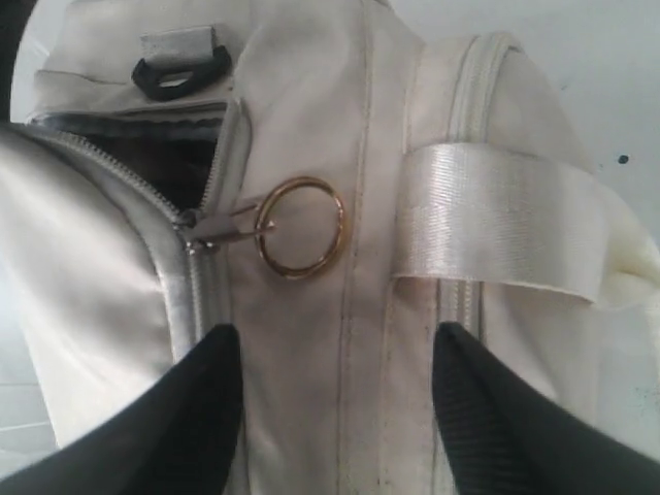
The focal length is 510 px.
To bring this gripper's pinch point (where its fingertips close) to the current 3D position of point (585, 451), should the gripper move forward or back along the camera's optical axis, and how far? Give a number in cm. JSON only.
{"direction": "back", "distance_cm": 5.1}

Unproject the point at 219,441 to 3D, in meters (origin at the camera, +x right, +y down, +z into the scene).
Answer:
(-0.021, 0.042, 0.099)

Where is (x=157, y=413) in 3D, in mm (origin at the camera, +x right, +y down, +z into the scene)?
(-27, 29, 79)

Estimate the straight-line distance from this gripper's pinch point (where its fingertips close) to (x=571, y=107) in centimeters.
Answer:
19.4

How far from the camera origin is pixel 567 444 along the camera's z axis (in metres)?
0.070

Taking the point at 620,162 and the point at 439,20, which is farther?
the point at 439,20

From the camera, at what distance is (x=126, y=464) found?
0.215ft

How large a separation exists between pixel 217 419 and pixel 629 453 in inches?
2.68

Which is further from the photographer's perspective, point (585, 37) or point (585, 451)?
point (585, 37)

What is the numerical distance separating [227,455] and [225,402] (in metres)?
0.012

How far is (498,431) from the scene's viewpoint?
0.078 meters

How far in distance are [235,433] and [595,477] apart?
0.074 metres

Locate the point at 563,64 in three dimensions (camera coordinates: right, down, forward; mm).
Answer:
(117, -80, 254)

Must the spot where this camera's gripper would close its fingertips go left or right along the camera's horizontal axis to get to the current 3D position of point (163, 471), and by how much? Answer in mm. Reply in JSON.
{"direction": "left", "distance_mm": 24}

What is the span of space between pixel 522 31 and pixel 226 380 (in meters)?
0.252

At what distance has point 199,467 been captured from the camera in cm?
8.7

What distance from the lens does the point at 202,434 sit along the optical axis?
3.49 inches

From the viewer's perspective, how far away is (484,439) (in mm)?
85

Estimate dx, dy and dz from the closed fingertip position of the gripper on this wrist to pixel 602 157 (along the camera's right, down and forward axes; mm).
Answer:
(123, -62, 113)

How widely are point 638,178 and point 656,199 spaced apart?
0.038 feet

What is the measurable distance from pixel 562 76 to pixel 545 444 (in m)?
0.228

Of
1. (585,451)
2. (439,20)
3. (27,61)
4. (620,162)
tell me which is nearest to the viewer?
(585,451)

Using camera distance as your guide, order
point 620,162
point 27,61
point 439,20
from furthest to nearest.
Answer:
1. point 27,61
2. point 439,20
3. point 620,162

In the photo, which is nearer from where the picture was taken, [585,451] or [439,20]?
[585,451]

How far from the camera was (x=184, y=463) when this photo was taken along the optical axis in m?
0.078

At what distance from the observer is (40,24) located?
60.2 cm

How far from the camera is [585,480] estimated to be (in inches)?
2.41
